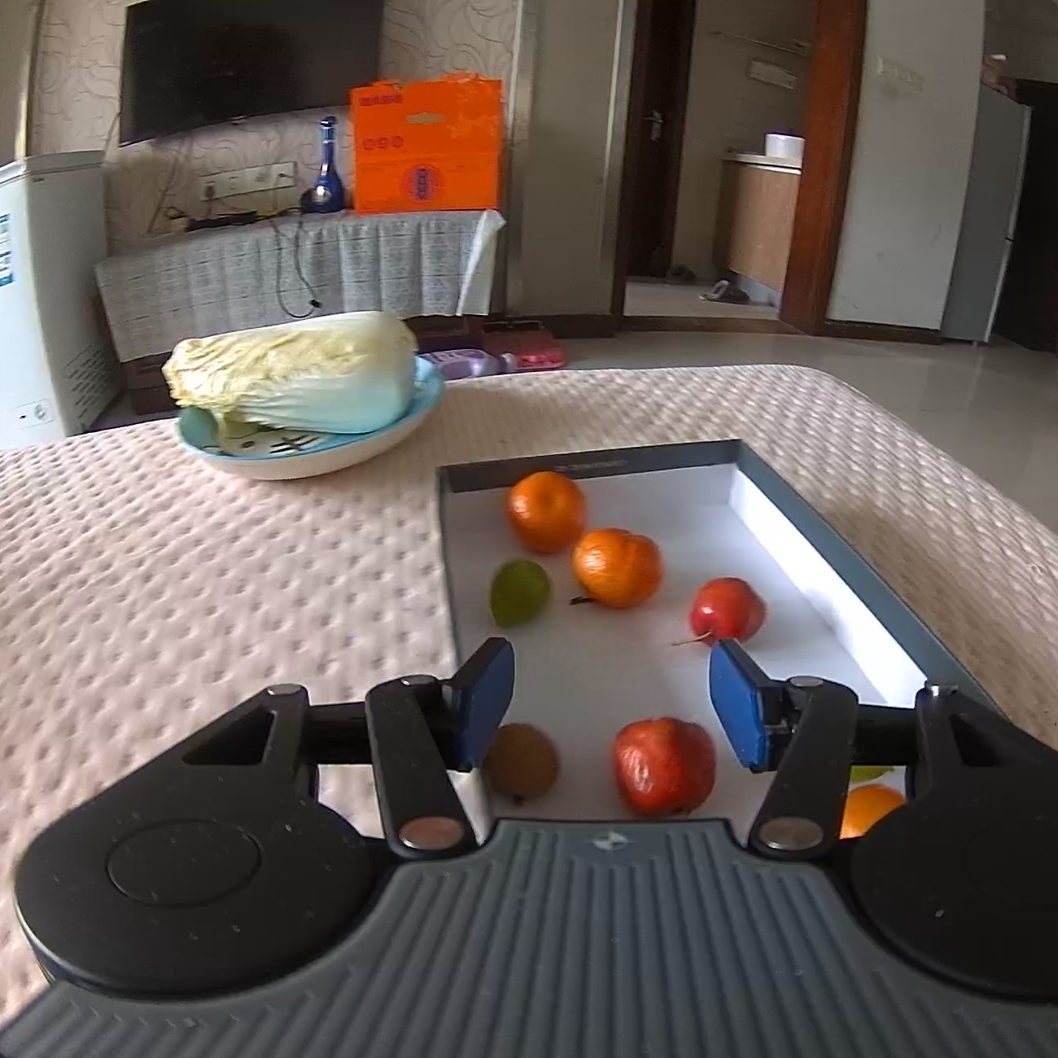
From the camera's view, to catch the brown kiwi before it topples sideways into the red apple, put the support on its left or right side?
right
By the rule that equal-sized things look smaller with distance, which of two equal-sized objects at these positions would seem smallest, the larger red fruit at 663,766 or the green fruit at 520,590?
the green fruit
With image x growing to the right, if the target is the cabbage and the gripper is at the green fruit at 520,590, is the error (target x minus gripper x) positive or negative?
negative
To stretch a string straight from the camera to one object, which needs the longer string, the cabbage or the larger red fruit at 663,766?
the cabbage
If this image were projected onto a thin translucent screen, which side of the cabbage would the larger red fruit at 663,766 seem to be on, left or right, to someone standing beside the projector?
right
